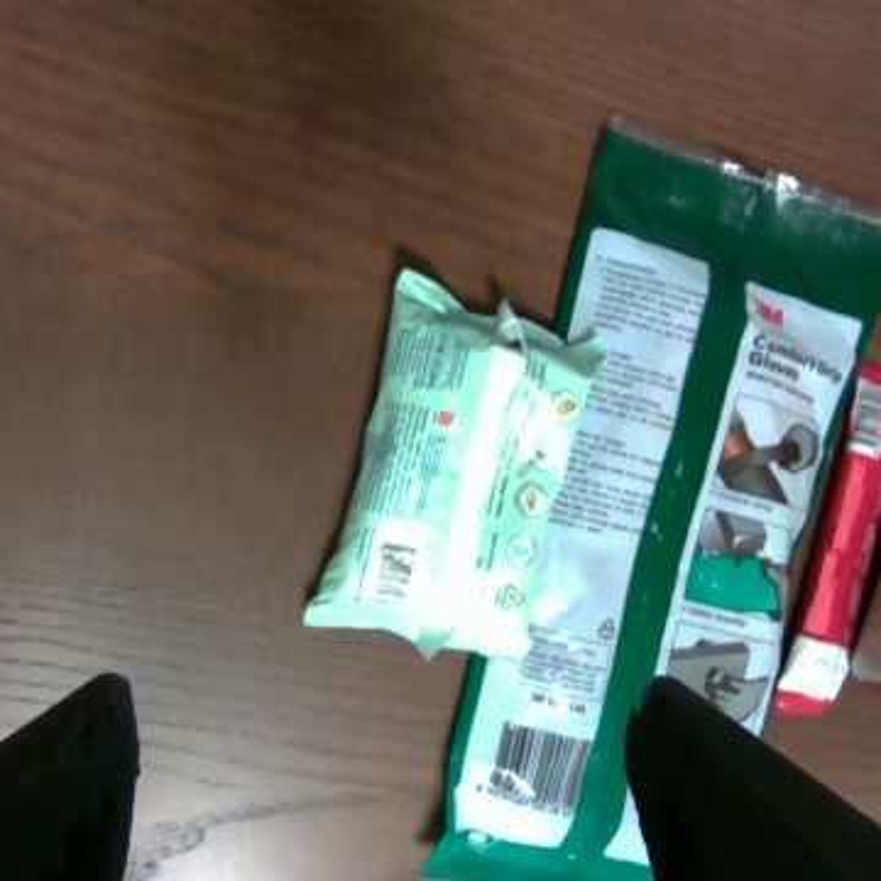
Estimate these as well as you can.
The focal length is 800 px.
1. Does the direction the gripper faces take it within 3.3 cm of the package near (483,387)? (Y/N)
N.
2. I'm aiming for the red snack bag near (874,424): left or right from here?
Right.
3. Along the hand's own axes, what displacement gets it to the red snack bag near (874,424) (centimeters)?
21.6 cm to the right, then 7.3 cm down, then 24.2 cm forward.
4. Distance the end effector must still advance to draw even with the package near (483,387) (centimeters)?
18.6 cm.
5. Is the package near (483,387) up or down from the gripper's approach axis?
Down.
